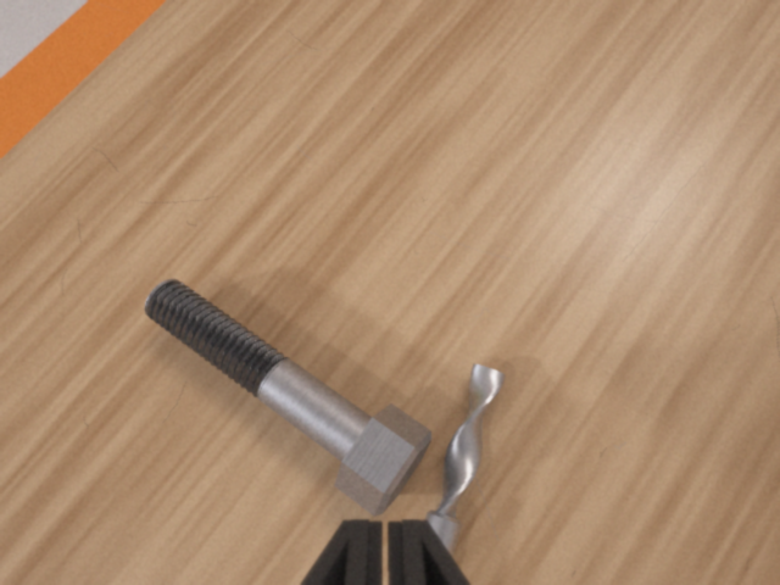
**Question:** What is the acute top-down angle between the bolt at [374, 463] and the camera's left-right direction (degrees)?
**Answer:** Around 35°

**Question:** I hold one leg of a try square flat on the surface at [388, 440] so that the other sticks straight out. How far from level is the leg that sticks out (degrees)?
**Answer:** Around 90°

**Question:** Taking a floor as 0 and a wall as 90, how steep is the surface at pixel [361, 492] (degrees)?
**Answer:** Around 60°

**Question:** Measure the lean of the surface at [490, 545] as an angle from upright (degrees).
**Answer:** Around 90°

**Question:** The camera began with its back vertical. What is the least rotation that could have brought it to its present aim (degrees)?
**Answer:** Around 69°

